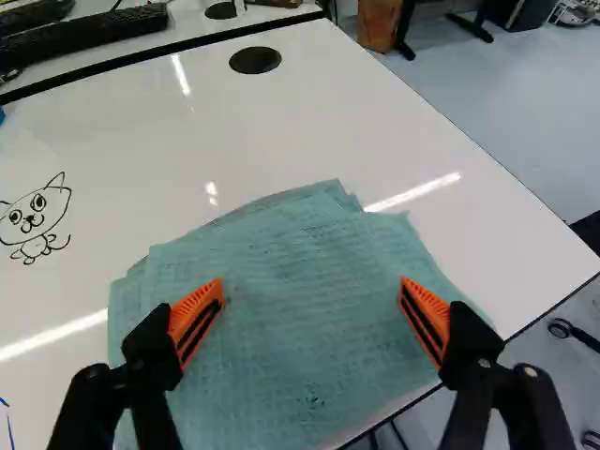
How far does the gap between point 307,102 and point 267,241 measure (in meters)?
0.235

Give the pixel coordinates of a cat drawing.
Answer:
[37, 224]

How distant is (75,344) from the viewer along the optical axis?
0.586 ft

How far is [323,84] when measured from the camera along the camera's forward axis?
34.8 centimetres

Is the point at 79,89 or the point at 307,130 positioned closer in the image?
the point at 307,130

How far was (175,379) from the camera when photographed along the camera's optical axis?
0.119 metres

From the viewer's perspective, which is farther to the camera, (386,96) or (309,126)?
(386,96)

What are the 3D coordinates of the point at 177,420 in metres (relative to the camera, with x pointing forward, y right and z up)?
(0.145, -0.087, -0.125)

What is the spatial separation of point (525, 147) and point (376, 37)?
140.8cm

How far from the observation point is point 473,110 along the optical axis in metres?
1.539

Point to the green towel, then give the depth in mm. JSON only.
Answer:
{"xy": [292, 310], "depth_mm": 178}

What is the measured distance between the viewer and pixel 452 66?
180.1 cm

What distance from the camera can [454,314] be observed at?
0.396 feet

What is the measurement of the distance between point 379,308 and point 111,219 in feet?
0.931

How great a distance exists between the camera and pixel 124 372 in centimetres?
10.0

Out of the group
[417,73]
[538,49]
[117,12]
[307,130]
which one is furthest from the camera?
[538,49]

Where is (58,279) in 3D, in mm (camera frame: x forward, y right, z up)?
(205, -236, -44)

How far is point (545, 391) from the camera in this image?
0.088 meters

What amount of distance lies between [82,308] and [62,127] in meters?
0.289
